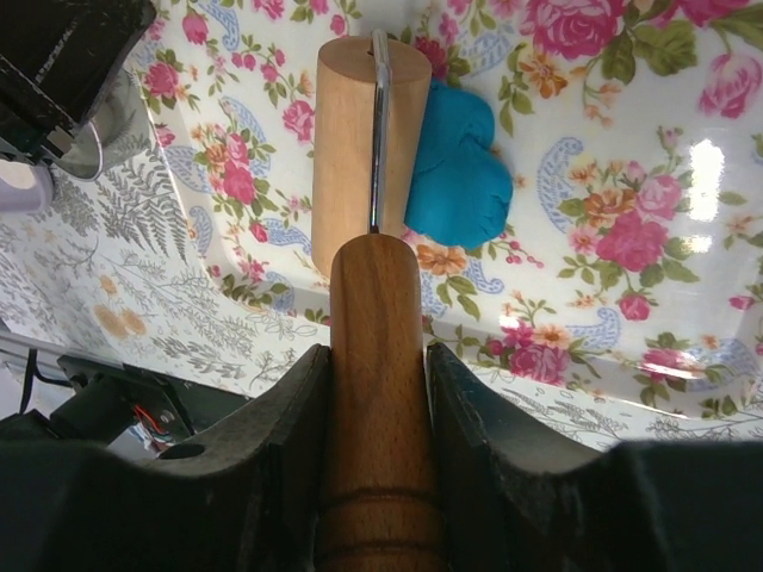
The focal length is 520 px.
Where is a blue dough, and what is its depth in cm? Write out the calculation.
Location: (461, 184)
Edges: (450, 245), (479, 97)
Span in pixels = sqrt((479 - 450)^2 + (245 - 97)^2) = 151 px
Real span: about 6.0 cm
Distance from the camera = focal length * real span / span in pixels = 520 * 6.0 / 151 = 20.7 cm
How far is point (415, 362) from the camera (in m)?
0.124
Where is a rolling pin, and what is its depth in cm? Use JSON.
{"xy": [380, 530], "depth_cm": 9.4}
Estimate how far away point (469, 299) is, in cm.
25.9
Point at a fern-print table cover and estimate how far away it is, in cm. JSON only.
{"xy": [169, 286], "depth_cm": 39.3}
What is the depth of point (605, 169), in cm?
19.3
